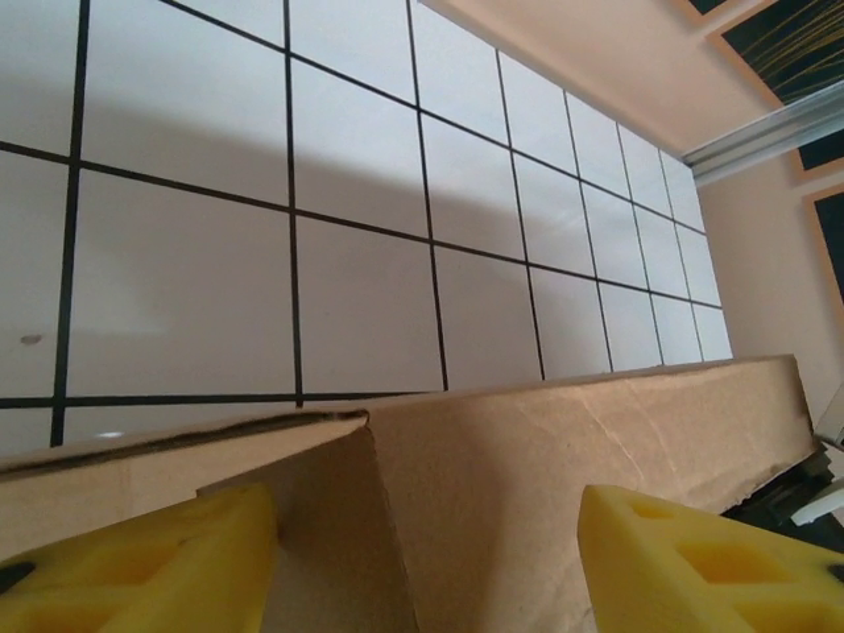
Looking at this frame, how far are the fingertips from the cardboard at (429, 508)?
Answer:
about 0.4 in
